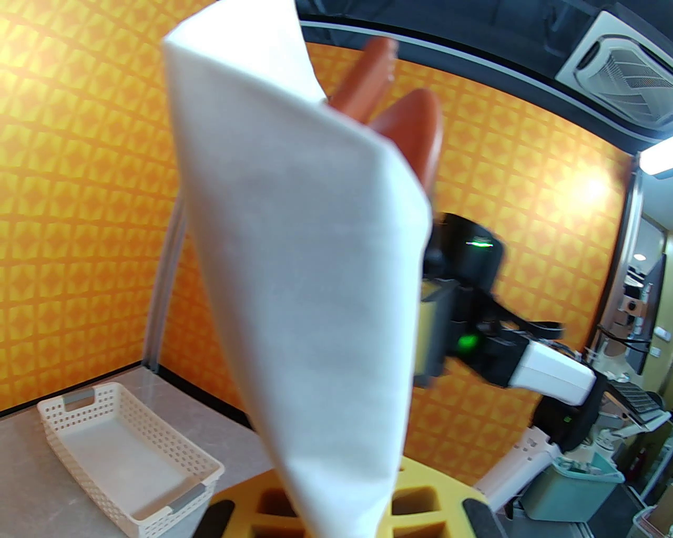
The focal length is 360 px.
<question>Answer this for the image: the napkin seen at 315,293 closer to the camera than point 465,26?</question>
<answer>yes</answer>
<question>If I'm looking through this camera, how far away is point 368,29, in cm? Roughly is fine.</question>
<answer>about 191 cm</answer>
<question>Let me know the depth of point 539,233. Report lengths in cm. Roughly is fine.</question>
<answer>about 64 cm</answer>
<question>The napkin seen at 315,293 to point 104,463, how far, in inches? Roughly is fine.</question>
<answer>about 25 in</answer>
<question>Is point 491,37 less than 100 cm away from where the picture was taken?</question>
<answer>no</answer>
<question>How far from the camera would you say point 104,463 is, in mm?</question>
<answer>about 430 mm</answer>
